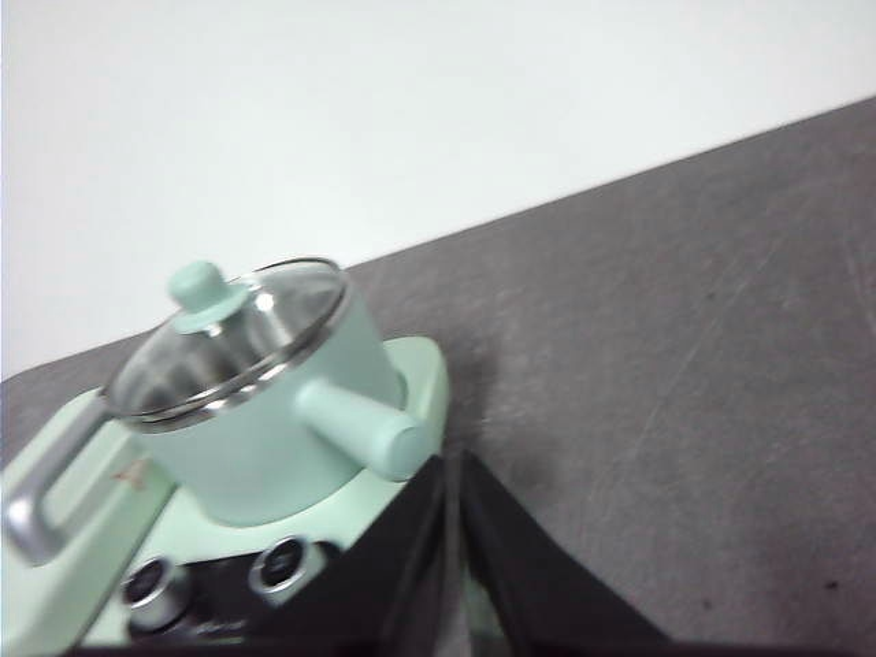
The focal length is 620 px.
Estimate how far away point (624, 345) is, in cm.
45.7
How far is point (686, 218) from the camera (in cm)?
57.7
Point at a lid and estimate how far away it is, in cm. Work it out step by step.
Location: (241, 327)
Endpoints: (110, 410), (315, 259)
Apparent size = sqrt((315 - 110)^2 + (410 - 259)^2) = 255 px
True size: about 15.2 cm
Depth = focal length * true size / apparent size = 620 * 15.2 / 255 = 37.0 cm
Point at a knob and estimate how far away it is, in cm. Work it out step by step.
Location: (156, 591)
Endpoints: (147, 562), (168, 624)
Apparent size = sqrt((168 - 147)^2 + (624 - 562)^2) = 65 px
True size: about 3.6 cm
Depth = focal length * true size / apparent size = 620 * 3.6 / 65 = 34.3 cm
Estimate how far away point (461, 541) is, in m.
0.114
